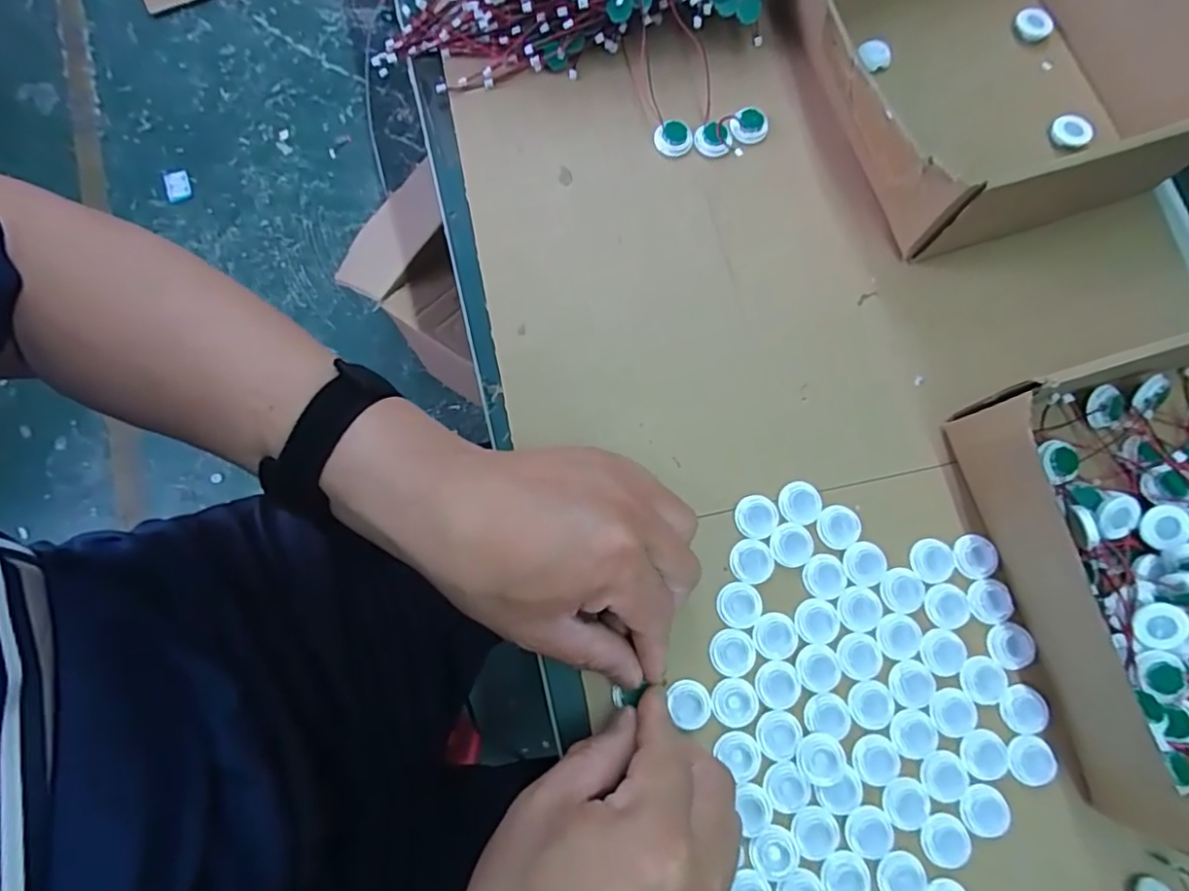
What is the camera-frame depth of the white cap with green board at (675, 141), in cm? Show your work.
Edge pixels: (653, 138), (693, 138)
True size parallel to the image plane ≈ 2.4 cm
Size in pixels = 693 - 653 = 40 px
Focal length ≈ 610 px
Distance = focal length * true size / size in pixels = 610 * 2.4 / 40 = 36.6 cm
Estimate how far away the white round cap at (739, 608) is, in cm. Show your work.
Edge pixels: (739, 581), (739, 629)
True size parallel to the image plane ≈ 2.4 cm
Size in pixels = 629 - 581 = 48 px
Distance = focal length * true size / size in pixels = 610 * 2.4 / 48 = 30.5 cm
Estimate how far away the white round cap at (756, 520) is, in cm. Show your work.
Edge pixels: (734, 517), (779, 517)
True size parallel to the image plane ≈ 2.4 cm
Size in pixels = 779 - 734 = 45 px
Distance = focal length * true size / size in pixels = 610 * 2.4 / 45 = 32.5 cm
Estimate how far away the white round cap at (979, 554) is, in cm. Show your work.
Edge pixels: (953, 556), (998, 556)
True size parallel to the image plane ≈ 2.4 cm
Size in pixels = 998 - 953 = 45 px
Distance = focal length * true size / size in pixels = 610 * 2.4 / 45 = 32.5 cm
